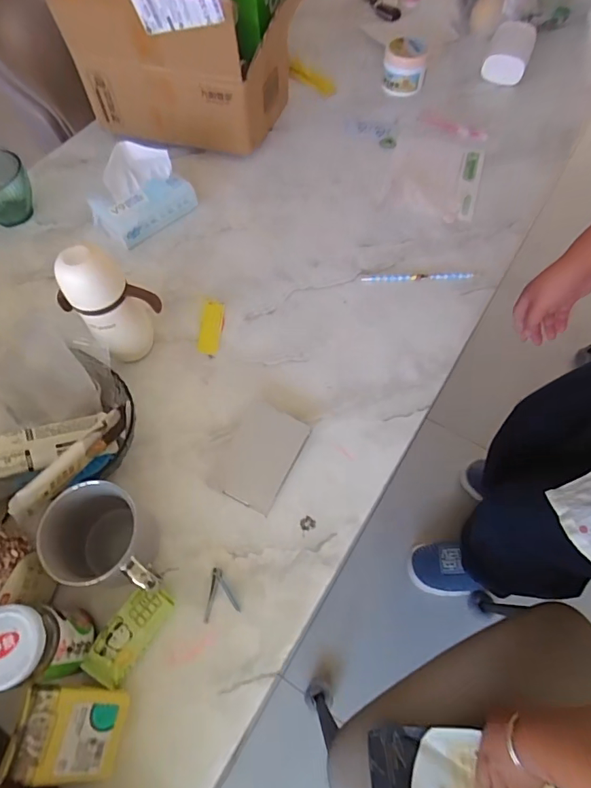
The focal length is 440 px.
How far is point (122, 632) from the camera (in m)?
0.431
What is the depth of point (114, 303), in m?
0.493
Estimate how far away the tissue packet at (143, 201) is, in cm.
68.1
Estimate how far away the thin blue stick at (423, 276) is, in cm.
65.3
